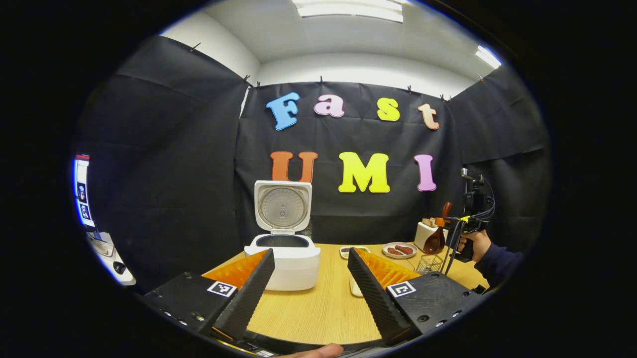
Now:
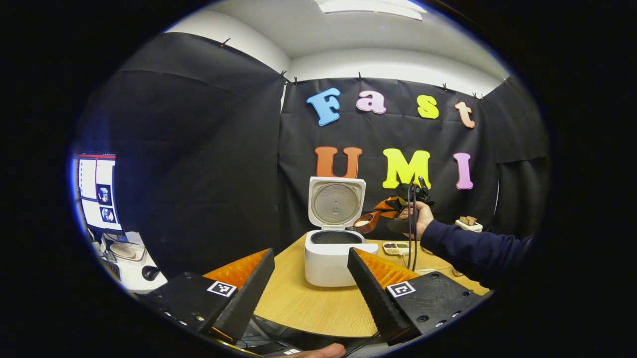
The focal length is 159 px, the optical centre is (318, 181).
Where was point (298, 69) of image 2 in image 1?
[264, 74]
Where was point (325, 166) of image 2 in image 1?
[280, 171]
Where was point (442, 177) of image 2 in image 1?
[402, 180]
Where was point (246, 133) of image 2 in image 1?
[203, 138]
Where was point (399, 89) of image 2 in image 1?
[360, 92]
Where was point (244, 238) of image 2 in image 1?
[203, 243]
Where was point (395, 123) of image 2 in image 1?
[352, 126]
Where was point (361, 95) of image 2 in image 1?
[320, 99]
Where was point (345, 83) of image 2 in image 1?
[306, 87]
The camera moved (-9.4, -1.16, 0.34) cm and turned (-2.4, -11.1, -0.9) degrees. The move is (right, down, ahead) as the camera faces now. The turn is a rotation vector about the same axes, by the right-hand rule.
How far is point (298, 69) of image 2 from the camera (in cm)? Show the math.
In image 1: (264, 74)
Lens distortion: too large to triangulate
Depth ~ 113.3 cm
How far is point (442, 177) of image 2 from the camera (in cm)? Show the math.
In image 1: (402, 180)
Lens distortion: too large to triangulate
Depth ~ 80.7 cm
